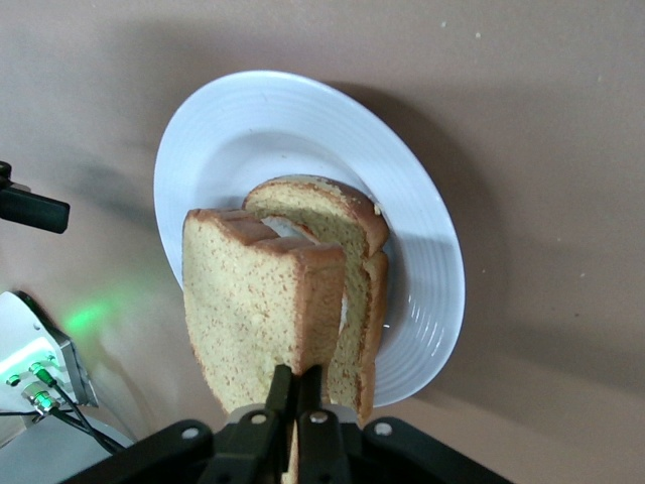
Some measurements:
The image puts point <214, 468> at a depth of 9 centimetres.
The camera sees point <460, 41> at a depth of 17 centimetres.
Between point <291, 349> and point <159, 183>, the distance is 17 centimetres.
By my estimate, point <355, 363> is 22 centimetres from the camera.
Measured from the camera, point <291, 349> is 15 centimetres away.
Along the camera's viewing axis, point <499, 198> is 19 centimetres out.
